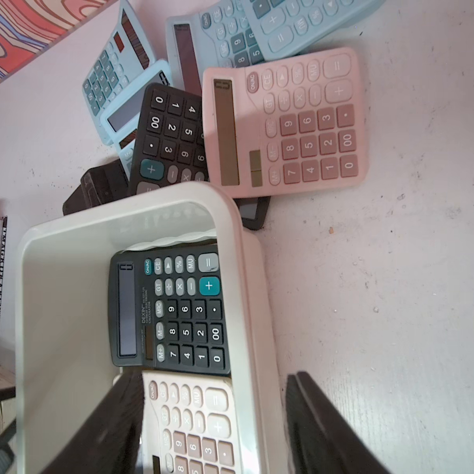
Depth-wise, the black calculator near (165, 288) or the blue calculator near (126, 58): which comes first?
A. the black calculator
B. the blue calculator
A
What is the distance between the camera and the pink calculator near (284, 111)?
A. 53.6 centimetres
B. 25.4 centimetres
B
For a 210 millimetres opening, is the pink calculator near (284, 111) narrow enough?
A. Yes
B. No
A
